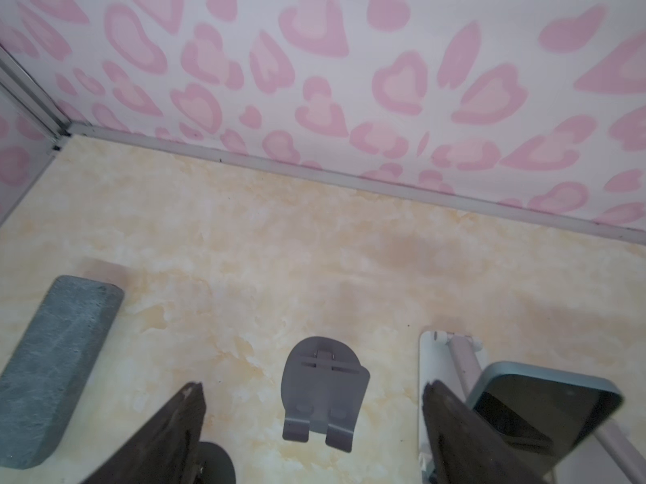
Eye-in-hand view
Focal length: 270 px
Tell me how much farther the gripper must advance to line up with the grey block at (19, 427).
0.085 metres forward.

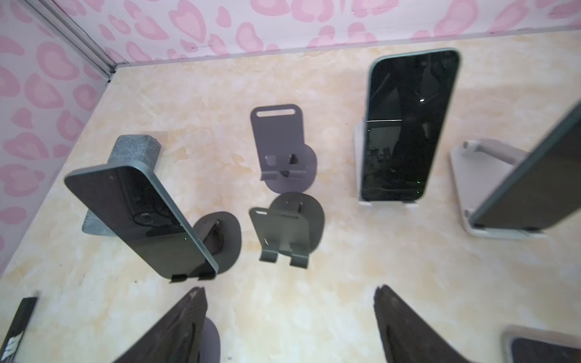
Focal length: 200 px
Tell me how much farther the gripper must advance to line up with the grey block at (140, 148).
0.266 metres forward.

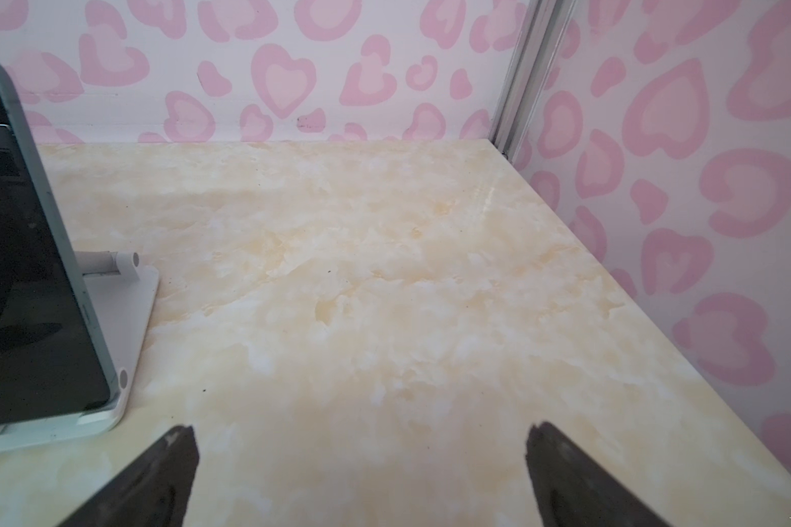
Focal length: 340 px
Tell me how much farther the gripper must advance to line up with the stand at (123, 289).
0.129 metres forward.

